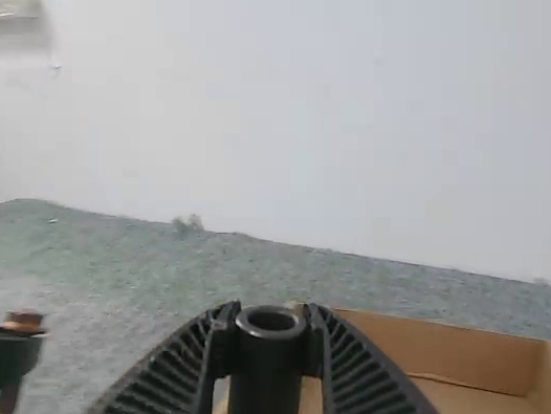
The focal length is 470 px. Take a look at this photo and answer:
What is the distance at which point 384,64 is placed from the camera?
39.3cm

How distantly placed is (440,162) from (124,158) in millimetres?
358

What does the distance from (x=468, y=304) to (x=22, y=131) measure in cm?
57.6

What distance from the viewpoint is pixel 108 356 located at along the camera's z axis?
31.2 centimetres

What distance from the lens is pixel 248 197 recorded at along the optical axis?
49.5cm

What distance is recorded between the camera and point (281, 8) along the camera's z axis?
422 millimetres

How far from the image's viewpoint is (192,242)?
49.7 cm

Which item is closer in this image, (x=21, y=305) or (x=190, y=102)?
(x=21, y=305)

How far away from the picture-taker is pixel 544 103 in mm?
347

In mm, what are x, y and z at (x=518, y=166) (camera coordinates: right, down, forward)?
(192, -32, 366)

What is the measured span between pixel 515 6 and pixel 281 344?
1.117 feet

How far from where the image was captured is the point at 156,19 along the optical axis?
486mm

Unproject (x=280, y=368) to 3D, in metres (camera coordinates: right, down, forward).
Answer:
(0.001, 0.038, 0.110)

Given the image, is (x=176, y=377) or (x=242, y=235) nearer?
(x=176, y=377)

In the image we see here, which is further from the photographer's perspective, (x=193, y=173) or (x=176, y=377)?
(x=193, y=173)

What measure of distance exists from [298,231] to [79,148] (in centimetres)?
30.1

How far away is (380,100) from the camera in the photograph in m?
0.402
